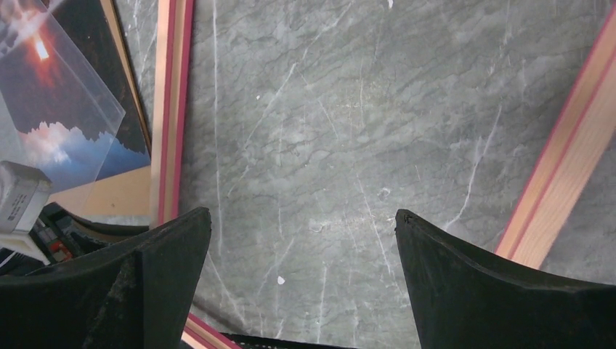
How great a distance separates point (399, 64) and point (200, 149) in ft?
0.699

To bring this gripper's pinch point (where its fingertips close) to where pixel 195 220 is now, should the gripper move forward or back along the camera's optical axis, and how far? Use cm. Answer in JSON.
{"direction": "back", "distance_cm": 2.1}

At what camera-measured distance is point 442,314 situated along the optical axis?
9.3 cm

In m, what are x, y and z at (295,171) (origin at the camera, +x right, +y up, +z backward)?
(-0.016, 0.001, -0.280)

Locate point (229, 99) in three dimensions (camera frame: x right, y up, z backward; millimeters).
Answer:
(-78, 68, -291)

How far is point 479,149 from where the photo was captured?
209 millimetres

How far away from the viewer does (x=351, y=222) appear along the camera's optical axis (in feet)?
0.875

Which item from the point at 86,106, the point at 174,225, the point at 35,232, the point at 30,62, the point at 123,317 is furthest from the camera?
the point at 30,62

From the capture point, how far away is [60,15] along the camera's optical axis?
0.366 meters

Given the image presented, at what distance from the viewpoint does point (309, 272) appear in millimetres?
301

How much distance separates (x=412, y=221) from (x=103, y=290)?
0.100m

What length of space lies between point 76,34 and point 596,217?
515 mm

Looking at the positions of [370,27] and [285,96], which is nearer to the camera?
[370,27]

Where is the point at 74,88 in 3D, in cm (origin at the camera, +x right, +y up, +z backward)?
(-30.1, 10.6, -39.2)

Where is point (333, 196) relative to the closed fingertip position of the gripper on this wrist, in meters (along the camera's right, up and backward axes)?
(0.022, -0.001, -0.120)

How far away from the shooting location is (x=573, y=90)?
173 mm

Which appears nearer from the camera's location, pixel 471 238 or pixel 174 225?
pixel 174 225

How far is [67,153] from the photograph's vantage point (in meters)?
0.439

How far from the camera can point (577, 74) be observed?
0.176 metres

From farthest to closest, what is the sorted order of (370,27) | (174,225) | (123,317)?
1. (370,27)
2. (174,225)
3. (123,317)

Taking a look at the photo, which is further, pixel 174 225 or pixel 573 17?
pixel 573 17

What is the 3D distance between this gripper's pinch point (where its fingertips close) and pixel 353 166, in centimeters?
11.3

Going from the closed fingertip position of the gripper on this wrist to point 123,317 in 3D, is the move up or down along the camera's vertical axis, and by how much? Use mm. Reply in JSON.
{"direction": "down", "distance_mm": 19}

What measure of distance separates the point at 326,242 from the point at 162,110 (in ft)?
0.666

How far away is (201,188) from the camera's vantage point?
34.0 cm

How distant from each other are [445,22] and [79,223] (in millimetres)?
342
